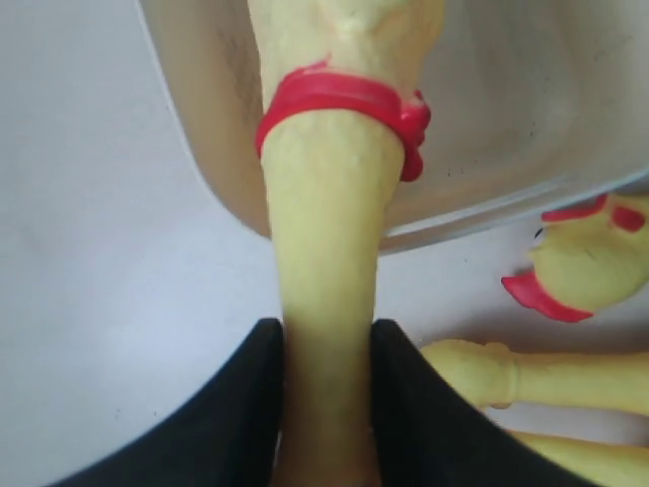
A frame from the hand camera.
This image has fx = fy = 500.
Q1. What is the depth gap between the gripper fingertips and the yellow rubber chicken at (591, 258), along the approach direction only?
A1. 5.1 inches

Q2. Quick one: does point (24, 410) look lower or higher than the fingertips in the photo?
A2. lower

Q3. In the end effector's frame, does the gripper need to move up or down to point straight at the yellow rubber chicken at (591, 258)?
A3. down

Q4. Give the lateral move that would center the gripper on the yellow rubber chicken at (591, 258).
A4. right by 5.2 inches

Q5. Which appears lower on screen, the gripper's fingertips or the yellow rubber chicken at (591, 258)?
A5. the gripper's fingertips

